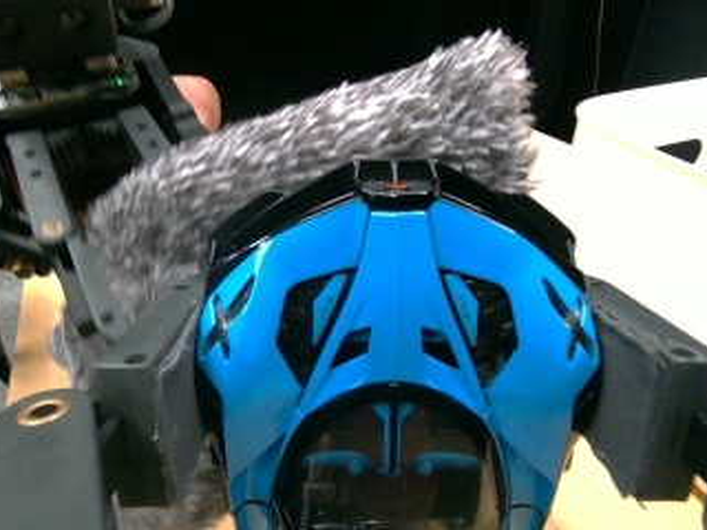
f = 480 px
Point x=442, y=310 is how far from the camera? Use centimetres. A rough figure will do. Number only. 7
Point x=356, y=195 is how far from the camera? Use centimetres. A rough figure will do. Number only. 7
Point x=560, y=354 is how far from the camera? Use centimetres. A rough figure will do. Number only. 7
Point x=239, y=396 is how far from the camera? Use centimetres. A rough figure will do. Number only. 7
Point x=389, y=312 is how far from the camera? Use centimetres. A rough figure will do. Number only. 7
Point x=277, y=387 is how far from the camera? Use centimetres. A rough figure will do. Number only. 7
